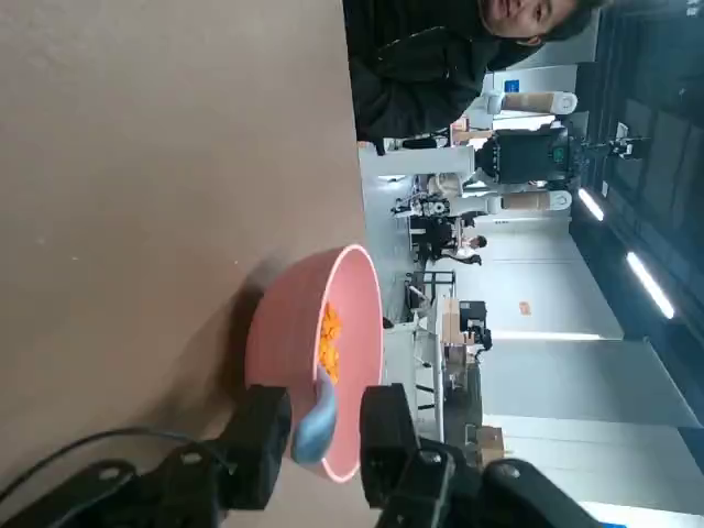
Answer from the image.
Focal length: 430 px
For the point at 586,202 and the blue spoon @ 315,428, which is farther from the camera? Reply in plain English. The point at 586,202 is deeper.
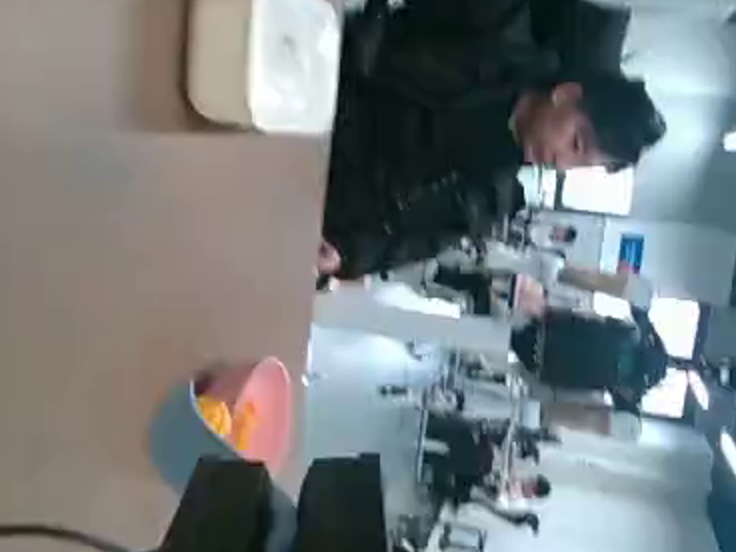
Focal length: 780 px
For the point at 721,545 and the person @ 443,113, which is farther from the camera? Reply in plain English. The point at 721,545 is deeper.
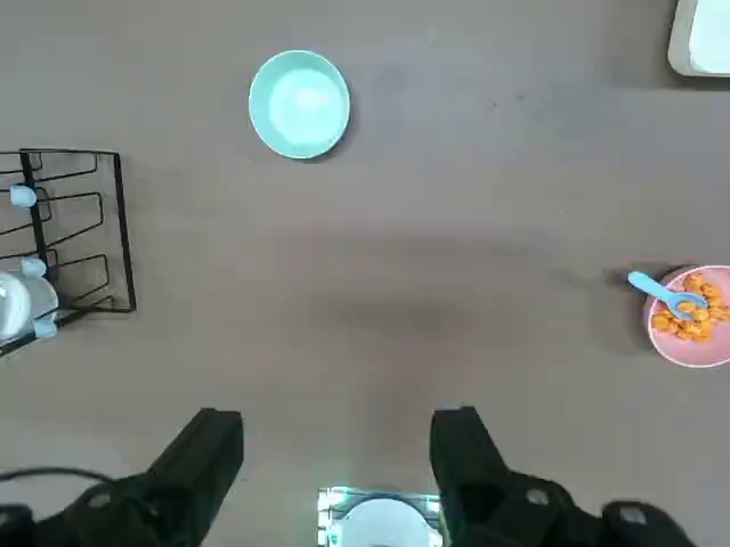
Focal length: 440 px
For the point at 664,450 and the blue spoon @ 666,293, which is farther from the camera? Reply in plain English. The point at 664,450 is deeper.
